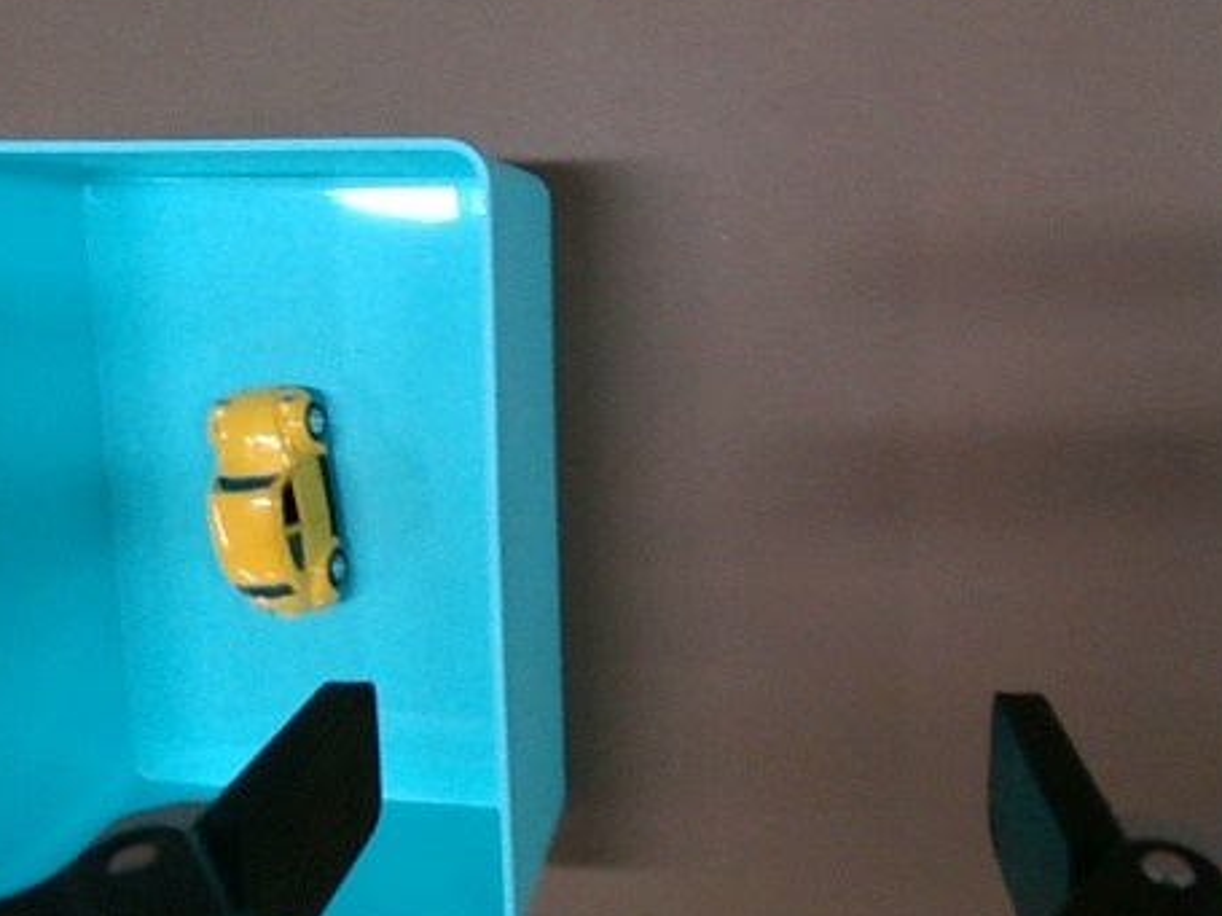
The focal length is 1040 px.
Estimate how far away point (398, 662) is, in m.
0.495
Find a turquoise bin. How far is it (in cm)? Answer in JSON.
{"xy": [84, 291], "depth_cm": 47.9}
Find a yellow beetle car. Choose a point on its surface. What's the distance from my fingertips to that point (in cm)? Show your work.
Where the fingertips would meet: at (687, 751), depth ≈ 16.4 cm
Yellow beetle car: at (269, 506), depth ≈ 44.8 cm
Forward = object depth - fingertip depth = 44.8 - 16.4 = 28.4 cm
Right of the fingertips ≈ -19.8 cm
Down from the fingertips ≈ 0.2 cm
Total distance = √(forward² + right² + down²) = √(28.4² + (-19.8)² + 0.2²) = 34.6 cm
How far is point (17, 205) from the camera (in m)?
0.440
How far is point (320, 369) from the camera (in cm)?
47.6
